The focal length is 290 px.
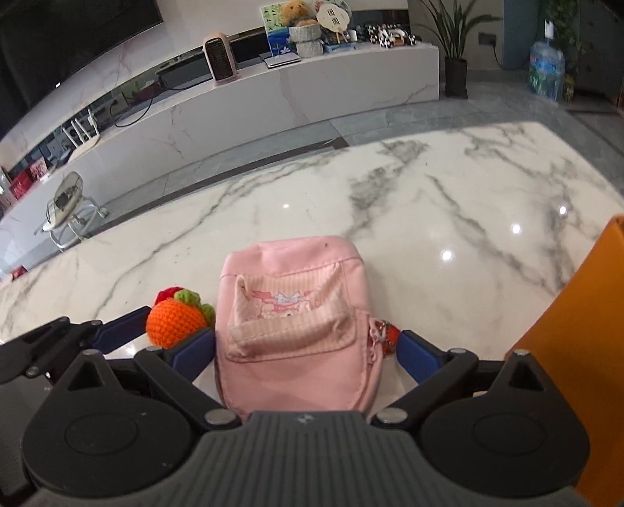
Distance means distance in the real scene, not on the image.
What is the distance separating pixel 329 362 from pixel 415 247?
119mm

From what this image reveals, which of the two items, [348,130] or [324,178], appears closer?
[324,178]

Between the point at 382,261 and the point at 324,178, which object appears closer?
the point at 382,261

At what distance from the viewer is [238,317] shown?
141mm

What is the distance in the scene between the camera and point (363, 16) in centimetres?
105.5

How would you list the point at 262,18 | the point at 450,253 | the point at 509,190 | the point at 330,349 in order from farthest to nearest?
the point at 262,18, the point at 509,190, the point at 450,253, the point at 330,349

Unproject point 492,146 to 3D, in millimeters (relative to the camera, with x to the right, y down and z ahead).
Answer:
(214, -136, 272)

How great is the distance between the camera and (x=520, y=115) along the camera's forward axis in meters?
1.079

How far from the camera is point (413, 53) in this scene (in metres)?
1.025

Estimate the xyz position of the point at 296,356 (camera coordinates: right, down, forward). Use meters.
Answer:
(-0.005, 0.044, 0.132)

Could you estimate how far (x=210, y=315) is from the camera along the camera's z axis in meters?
0.184

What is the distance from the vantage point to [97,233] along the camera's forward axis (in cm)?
107.0

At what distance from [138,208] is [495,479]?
1.356 metres

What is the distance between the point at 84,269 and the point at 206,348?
263mm

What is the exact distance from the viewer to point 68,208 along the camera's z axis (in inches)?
36.87

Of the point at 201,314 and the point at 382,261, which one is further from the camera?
the point at 382,261

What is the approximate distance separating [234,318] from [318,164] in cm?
20.6

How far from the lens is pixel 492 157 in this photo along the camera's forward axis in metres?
0.258

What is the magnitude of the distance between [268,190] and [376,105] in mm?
1203

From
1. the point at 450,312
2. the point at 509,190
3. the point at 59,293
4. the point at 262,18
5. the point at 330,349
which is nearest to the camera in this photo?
the point at 330,349

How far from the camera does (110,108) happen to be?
107.8cm

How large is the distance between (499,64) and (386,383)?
222.1 cm

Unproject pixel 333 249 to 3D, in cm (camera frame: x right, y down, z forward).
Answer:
(1.4, -0.8, 17.0)
